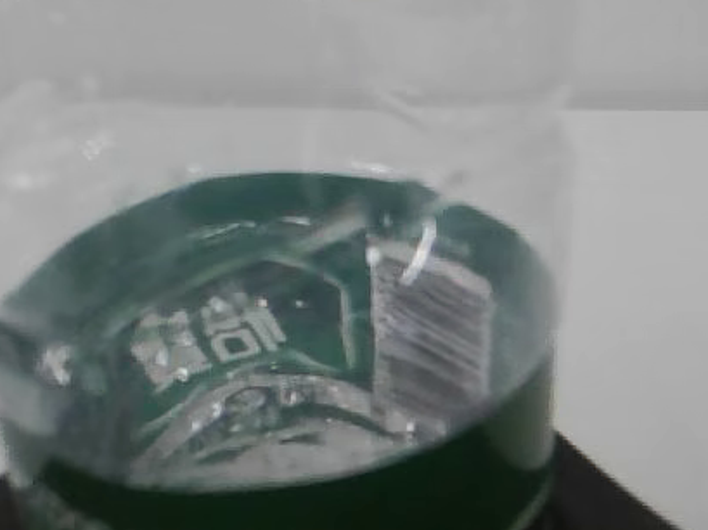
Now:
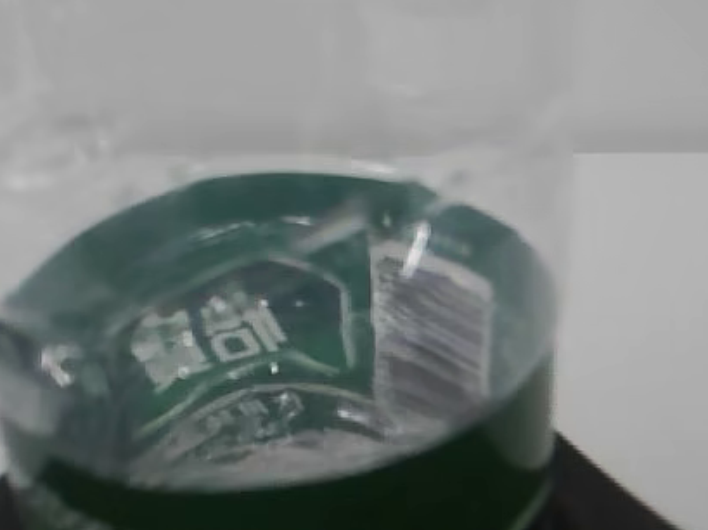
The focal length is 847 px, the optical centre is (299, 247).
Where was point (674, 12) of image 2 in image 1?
[644, 2]
